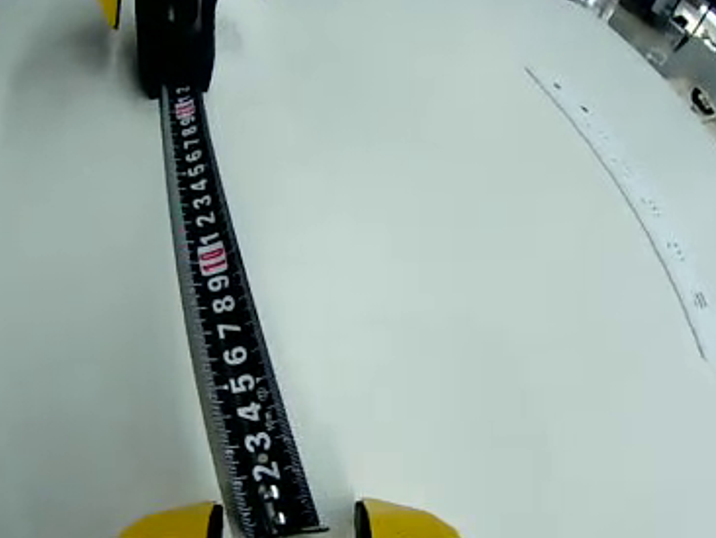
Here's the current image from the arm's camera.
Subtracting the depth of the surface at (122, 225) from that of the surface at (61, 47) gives 0.067 metres.
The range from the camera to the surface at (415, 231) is 0.197 metres.
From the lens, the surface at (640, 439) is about 0.172 metres away.
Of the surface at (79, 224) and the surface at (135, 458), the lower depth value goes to the surface at (135, 458).
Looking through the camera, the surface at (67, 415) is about 0.115 metres away.
